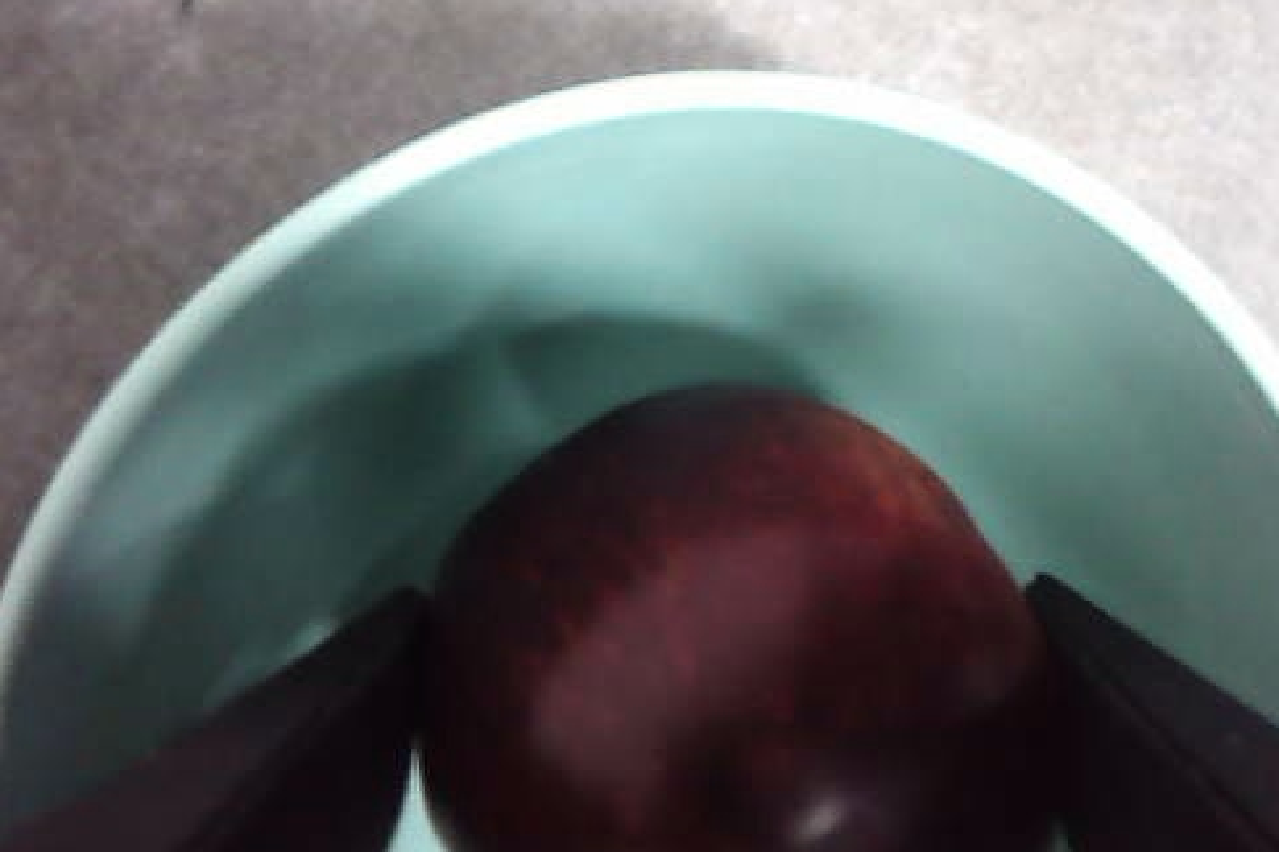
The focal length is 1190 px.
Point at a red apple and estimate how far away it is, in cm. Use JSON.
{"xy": [737, 724], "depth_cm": 8.9}
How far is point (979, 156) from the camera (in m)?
0.105
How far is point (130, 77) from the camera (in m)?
0.148
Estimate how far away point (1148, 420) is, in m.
0.124
